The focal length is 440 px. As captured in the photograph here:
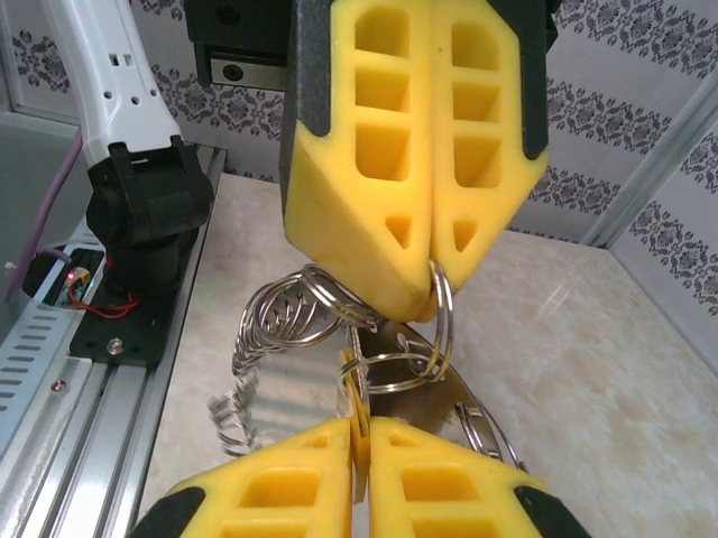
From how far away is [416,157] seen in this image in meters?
0.081

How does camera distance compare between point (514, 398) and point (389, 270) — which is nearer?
point (389, 270)

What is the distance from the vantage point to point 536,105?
0.089m

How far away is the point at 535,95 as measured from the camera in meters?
0.089

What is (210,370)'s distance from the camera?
1.273 ft

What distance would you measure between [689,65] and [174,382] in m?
0.843

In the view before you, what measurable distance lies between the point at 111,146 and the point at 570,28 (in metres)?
0.625

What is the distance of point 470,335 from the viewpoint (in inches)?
20.73

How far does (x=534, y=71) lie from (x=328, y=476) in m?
0.086

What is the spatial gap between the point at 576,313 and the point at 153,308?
0.551m

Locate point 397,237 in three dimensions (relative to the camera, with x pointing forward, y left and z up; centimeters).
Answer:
(8.3, -0.7, 0.7)

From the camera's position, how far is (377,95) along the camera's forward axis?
0.279 feet

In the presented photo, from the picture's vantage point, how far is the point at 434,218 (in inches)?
3.22

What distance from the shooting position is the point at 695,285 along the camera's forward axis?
2.305 ft

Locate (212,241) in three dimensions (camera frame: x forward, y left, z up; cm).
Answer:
(51.6, 17.2, 3.8)

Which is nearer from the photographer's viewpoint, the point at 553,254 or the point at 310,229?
the point at 310,229

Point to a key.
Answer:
[352,398]

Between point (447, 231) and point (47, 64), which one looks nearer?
point (447, 231)
